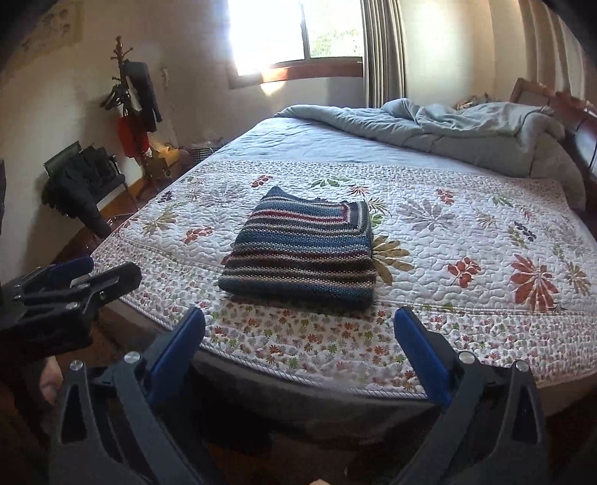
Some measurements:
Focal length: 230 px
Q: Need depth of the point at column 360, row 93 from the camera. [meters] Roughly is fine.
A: 1.78 meters
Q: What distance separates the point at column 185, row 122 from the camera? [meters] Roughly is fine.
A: 2.43 meters
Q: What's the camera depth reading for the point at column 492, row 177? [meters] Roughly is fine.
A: 0.68 meters
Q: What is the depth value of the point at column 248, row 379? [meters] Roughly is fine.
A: 0.29 meters
